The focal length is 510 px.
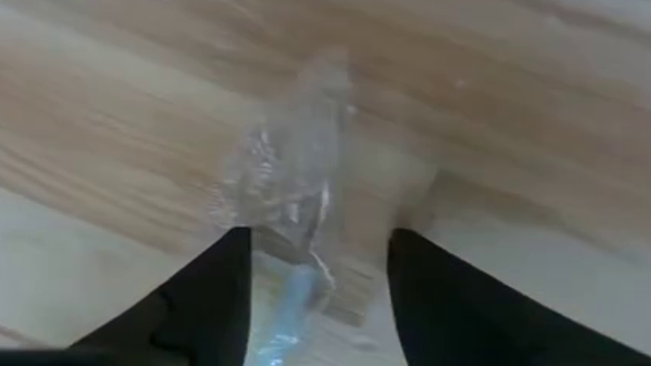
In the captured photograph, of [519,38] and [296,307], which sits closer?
[519,38]

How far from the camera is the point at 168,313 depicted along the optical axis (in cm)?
6.7

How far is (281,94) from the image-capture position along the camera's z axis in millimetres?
98

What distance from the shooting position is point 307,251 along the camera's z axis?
112 mm

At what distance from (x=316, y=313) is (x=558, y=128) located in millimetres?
64

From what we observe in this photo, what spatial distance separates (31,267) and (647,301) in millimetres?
139

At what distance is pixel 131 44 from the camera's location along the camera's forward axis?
9.6cm

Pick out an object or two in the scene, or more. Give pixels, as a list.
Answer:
- clear-wrapped toothbrush [284,288]

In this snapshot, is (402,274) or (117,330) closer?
(117,330)

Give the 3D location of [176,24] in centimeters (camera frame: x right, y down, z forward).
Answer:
(-2.9, -3.1, 9.4)

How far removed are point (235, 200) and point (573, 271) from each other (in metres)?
0.071

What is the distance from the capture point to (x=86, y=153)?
0.349ft

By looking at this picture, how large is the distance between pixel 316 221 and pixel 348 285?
1.7 cm

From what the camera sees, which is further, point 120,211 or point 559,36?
point 120,211

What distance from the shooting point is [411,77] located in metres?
0.095

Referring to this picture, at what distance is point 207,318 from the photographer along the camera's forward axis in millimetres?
67

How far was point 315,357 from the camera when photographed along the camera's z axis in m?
0.124

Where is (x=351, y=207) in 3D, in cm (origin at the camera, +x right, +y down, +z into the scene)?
(0.5, 0.5, 10.7)
